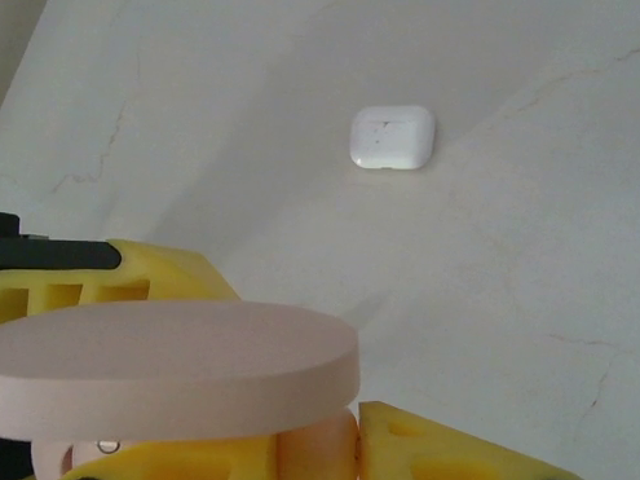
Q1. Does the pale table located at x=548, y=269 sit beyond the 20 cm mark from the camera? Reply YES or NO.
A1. YES

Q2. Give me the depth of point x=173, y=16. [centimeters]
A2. 48.4 cm

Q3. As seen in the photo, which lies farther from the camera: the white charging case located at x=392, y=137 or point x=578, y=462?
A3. The white charging case located at x=392, y=137

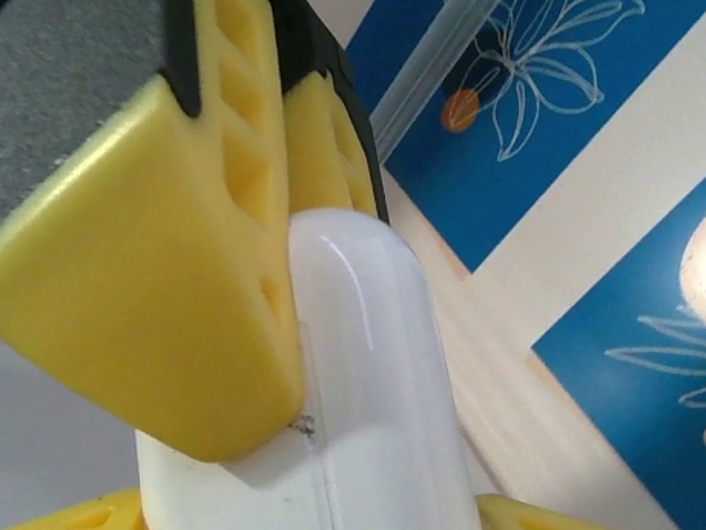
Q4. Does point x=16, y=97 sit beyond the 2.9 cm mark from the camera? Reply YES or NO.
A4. YES

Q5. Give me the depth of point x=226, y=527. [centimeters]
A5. 7.2 cm

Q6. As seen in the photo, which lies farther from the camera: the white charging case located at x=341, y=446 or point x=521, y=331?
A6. Point x=521, y=331

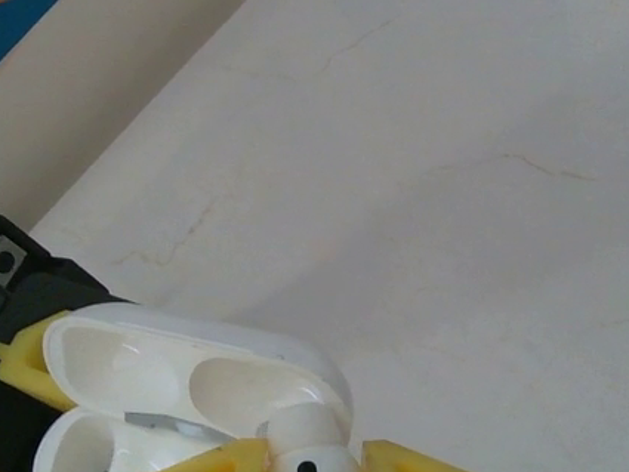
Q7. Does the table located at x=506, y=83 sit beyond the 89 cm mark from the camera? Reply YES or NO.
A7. NO

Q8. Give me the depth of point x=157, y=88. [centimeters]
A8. 74.0 cm

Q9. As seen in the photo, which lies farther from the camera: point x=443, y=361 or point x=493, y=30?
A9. Point x=493, y=30

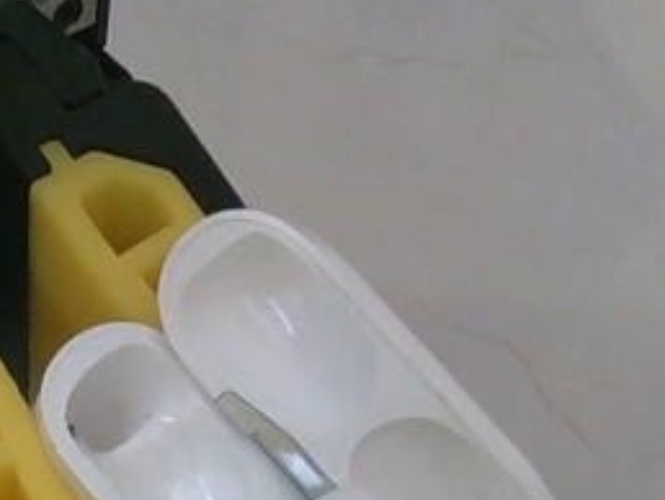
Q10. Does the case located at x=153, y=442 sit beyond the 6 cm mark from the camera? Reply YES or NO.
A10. YES

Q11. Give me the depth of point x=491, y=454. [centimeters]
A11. 11.4 cm

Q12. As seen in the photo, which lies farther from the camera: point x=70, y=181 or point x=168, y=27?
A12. Point x=168, y=27

